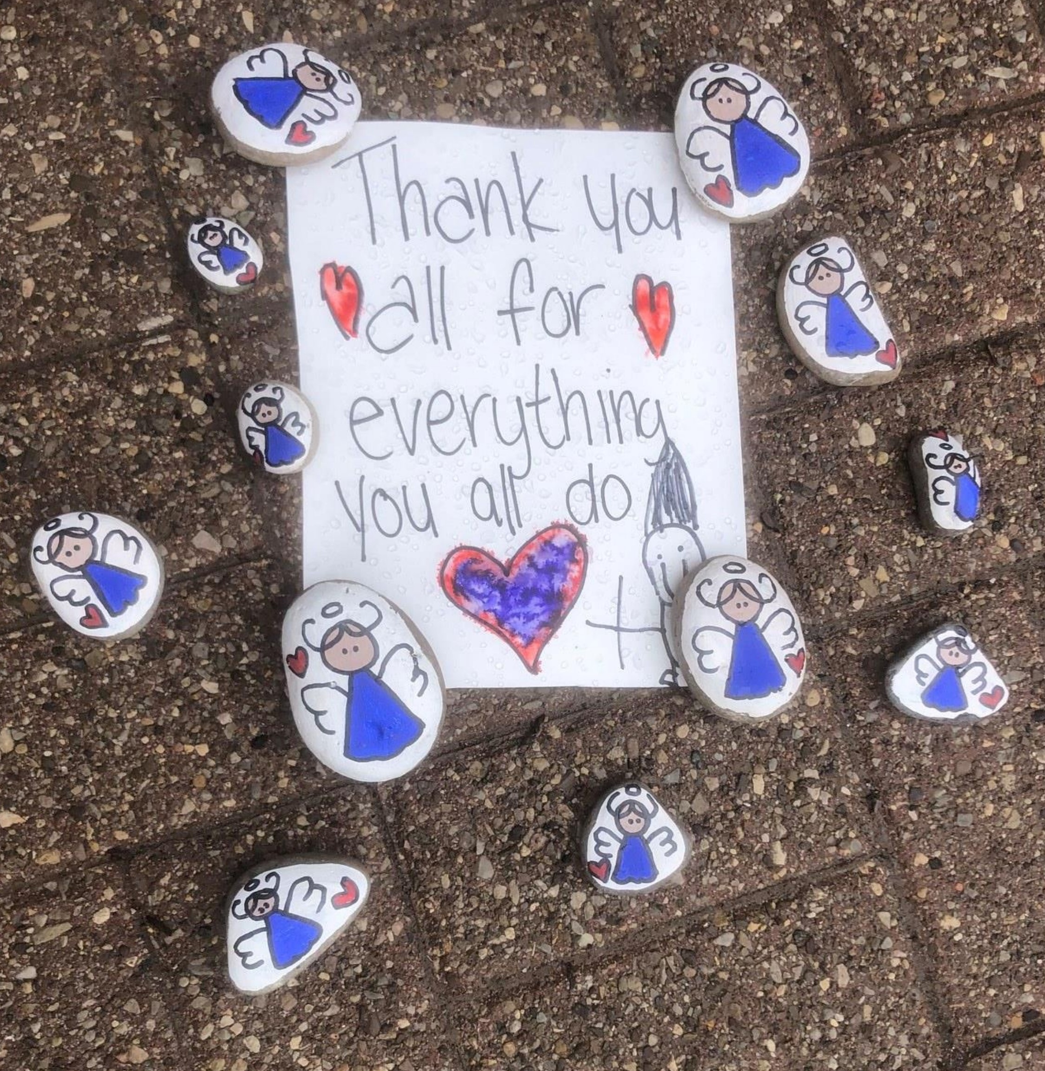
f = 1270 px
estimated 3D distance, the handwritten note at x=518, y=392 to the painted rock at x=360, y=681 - 163 mm.
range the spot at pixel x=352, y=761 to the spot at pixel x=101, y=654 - 134 mm.
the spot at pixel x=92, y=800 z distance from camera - 618 mm.
